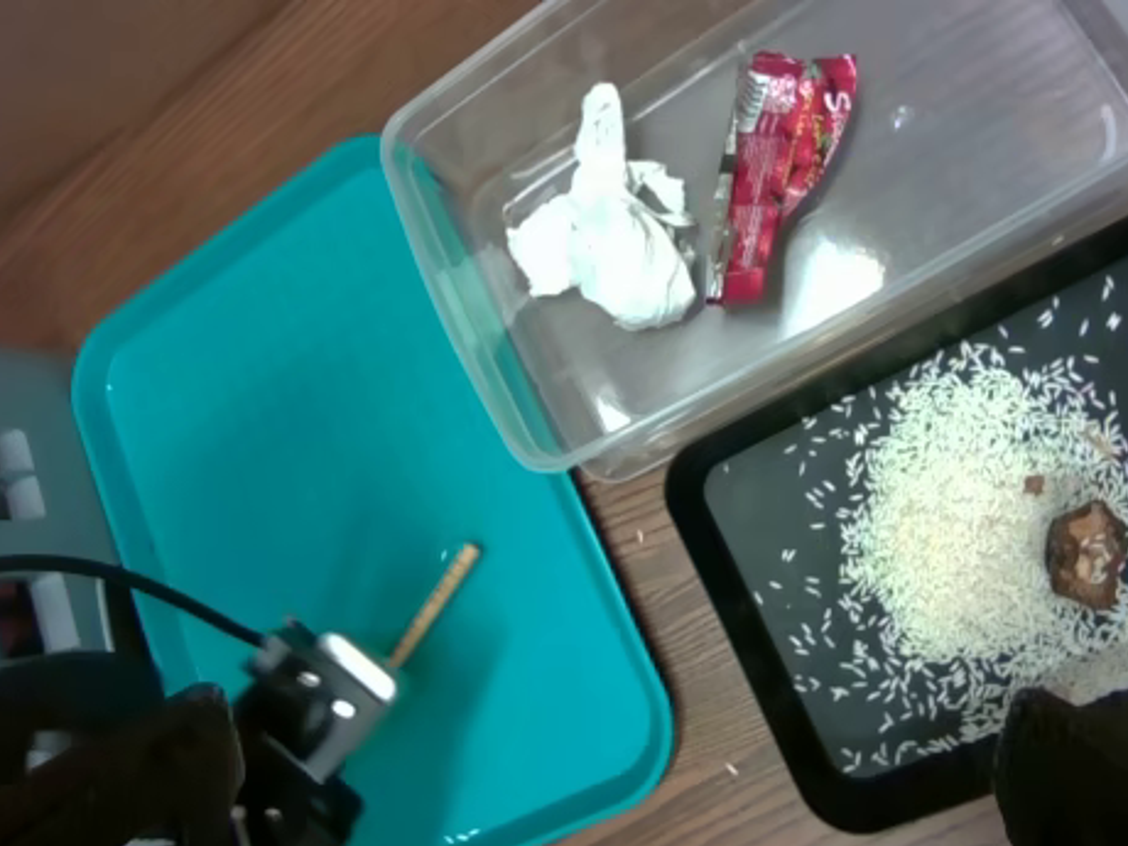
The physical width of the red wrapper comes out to 4.4 cm.
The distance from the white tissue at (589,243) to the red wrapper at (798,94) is 12.2 cm.
